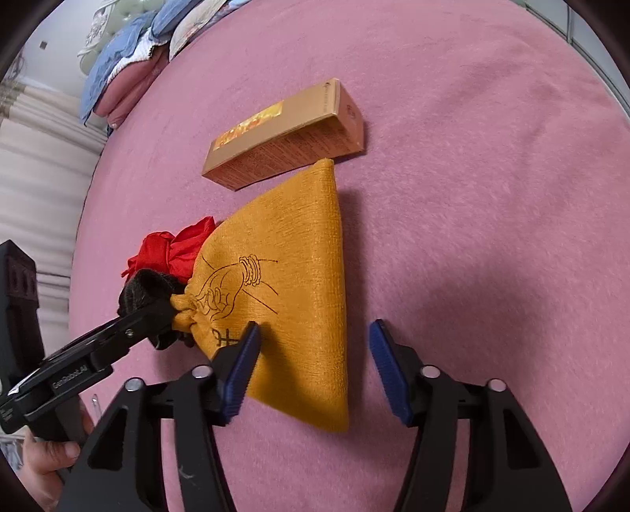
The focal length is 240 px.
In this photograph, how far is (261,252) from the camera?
129 millimetres

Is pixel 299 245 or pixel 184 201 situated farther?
pixel 184 201

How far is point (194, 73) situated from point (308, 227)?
564mm

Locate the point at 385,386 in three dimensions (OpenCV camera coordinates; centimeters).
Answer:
(2.9, 5.1, 8.7)

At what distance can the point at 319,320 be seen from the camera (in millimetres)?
109

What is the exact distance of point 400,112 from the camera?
0.448ft

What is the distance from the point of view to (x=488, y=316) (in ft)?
0.321

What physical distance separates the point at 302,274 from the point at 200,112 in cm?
32.4

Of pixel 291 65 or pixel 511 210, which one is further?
pixel 291 65

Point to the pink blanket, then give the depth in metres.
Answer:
(472, 196), 0.110 metres

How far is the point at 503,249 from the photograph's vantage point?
0.325 feet

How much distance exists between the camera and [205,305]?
0.139 metres

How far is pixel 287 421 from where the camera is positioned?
0.137m

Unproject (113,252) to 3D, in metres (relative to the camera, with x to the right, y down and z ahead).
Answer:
(-0.399, -0.023, 0.357)

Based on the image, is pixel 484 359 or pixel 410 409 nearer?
pixel 410 409

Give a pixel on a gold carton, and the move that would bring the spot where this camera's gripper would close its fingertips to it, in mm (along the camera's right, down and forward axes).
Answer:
(287,133), offset (-18, -116, 2)

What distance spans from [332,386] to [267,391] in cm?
3.9

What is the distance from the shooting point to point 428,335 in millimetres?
111

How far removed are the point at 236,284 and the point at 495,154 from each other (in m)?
0.175

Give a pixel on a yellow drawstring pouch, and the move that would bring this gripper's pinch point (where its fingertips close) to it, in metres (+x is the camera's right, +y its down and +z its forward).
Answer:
(291, 275), offset (-0.012, -0.031, -0.010)
